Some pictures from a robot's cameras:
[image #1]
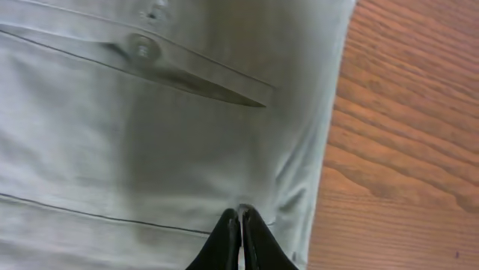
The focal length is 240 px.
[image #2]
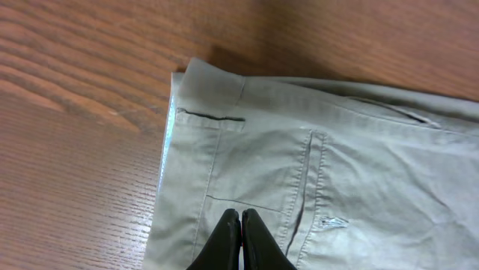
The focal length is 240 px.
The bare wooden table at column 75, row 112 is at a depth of 19.2 cm.
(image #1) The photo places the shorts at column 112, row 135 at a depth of 11.9 cm.
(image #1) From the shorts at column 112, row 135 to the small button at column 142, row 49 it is 4.4 cm.
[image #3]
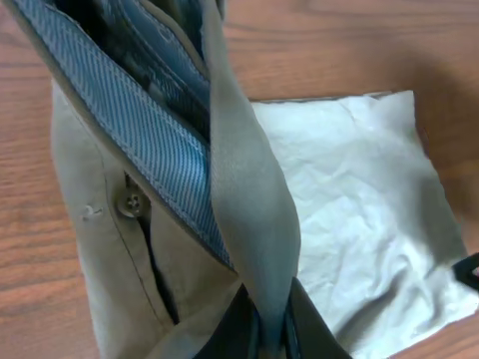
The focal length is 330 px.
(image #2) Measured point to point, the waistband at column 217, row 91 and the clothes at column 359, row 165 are 14.2 cm apart.
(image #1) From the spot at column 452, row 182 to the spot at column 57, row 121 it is 27.1 cm.
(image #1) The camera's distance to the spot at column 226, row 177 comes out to 13.7 cm.
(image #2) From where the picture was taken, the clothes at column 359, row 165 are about 21.8 cm away.
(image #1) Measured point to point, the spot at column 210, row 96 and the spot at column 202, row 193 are 5.3 cm apart.
